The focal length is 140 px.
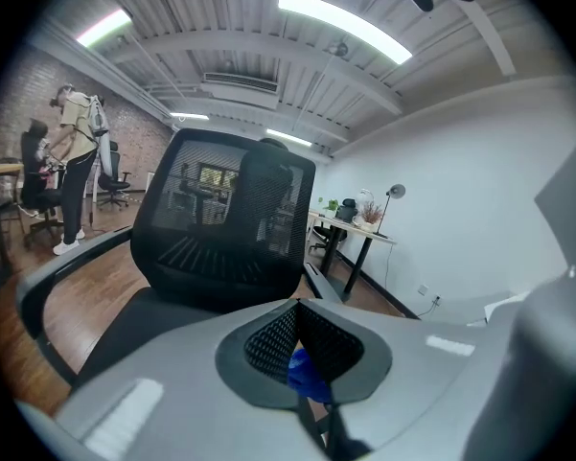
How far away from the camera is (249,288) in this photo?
1.301 feet

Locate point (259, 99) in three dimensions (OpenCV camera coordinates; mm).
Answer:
(-598, -2605, 2266)

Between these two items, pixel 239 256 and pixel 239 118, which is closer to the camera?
pixel 239 256

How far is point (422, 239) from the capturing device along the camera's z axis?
49.53 inches

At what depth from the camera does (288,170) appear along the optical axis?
1.443 ft

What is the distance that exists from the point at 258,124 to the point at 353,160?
3184 millimetres

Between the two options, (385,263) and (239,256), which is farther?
(385,263)

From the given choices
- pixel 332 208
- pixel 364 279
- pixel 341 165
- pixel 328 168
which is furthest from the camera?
pixel 328 168

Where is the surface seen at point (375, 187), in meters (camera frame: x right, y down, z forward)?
(1.477, -0.737, 2.170)

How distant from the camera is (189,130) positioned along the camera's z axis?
0.367 meters

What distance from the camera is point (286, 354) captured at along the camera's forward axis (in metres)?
0.080

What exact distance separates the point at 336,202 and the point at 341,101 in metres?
2.458

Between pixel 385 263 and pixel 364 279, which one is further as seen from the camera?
pixel 364 279

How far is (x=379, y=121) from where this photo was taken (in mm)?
2055

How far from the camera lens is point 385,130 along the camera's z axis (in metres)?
1.981

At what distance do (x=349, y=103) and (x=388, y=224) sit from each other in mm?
2440

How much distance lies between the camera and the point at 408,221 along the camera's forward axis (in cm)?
147.5

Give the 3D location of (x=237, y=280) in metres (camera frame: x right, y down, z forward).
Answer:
(-0.144, 0.141, 0.388)

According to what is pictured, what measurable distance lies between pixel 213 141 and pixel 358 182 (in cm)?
287.9

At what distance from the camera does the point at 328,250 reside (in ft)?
4.564

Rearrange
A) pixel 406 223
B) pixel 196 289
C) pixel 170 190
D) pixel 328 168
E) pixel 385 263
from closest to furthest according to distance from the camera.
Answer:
1. pixel 170 190
2. pixel 196 289
3. pixel 406 223
4. pixel 385 263
5. pixel 328 168

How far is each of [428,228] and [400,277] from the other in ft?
2.187

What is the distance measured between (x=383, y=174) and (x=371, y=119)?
4.673 feet
